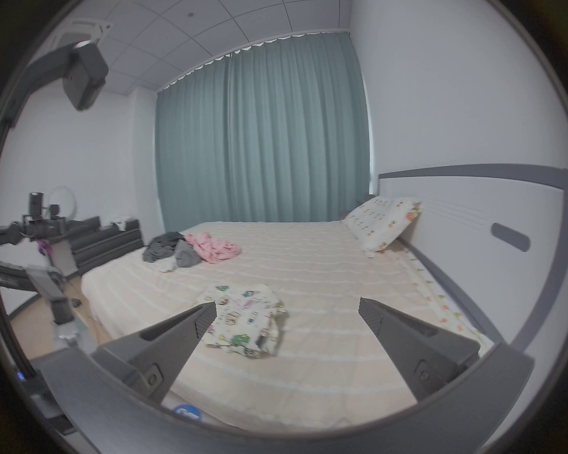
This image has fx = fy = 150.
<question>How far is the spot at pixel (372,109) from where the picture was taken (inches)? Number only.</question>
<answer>47.2</answer>
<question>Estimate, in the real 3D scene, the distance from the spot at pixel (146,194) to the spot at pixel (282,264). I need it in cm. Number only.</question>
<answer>278.1</answer>
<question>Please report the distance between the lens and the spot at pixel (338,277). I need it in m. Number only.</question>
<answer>0.582</answer>
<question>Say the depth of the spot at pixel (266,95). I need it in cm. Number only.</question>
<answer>151.1</answer>
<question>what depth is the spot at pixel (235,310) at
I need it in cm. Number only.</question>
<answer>41.1</answer>
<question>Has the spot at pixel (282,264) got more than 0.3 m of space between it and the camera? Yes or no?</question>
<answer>yes</answer>
